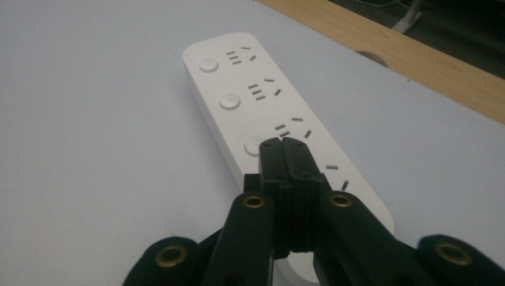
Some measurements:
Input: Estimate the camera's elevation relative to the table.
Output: About 177 millimeters
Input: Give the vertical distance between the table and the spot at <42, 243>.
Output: About 0 millimeters
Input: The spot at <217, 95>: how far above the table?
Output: About 32 millimeters
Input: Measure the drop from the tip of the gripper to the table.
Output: About 78 millimeters
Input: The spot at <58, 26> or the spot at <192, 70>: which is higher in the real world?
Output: The spot at <192, 70>
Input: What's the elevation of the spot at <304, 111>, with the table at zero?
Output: About 33 millimeters
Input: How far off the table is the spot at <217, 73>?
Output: About 32 millimeters
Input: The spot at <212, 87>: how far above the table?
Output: About 32 millimeters
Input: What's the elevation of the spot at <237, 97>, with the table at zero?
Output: About 34 millimeters
